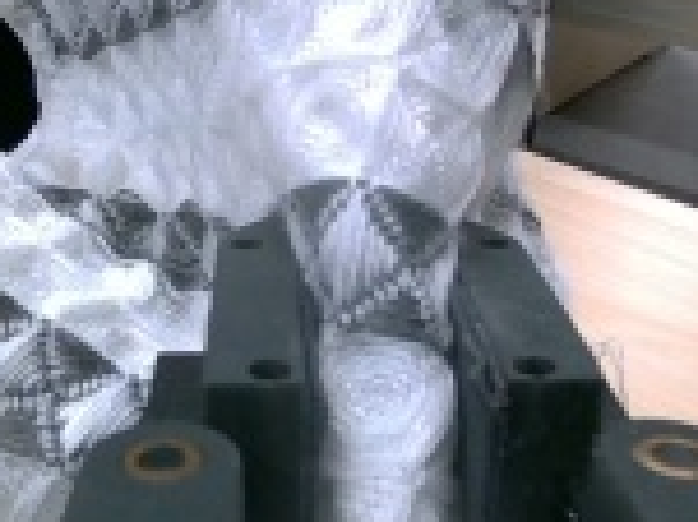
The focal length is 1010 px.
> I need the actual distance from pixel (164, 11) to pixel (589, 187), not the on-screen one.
Roughly 463 mm in a straight line.
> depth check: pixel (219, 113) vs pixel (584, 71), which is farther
Pixel (584, 71), by depth.
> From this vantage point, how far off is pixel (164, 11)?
It's about 124 mm away.
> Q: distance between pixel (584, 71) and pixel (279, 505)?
That's roughly 2162 mm.
